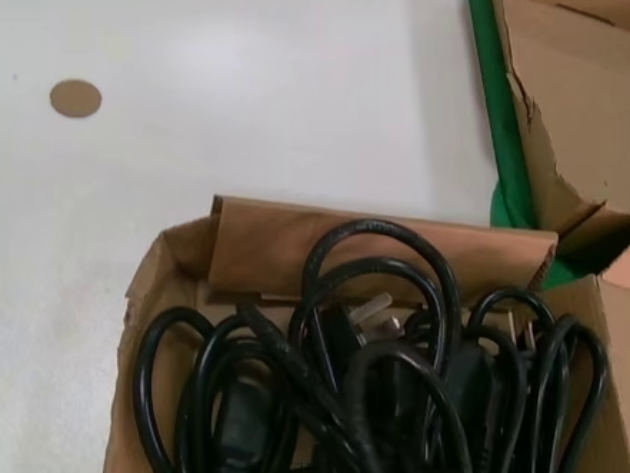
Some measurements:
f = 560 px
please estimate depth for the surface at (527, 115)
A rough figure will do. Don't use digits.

Thirty-four centimetres.

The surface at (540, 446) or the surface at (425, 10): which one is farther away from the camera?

The surface at (425, 10).

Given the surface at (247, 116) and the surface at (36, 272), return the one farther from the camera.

The surface at (247, 116).

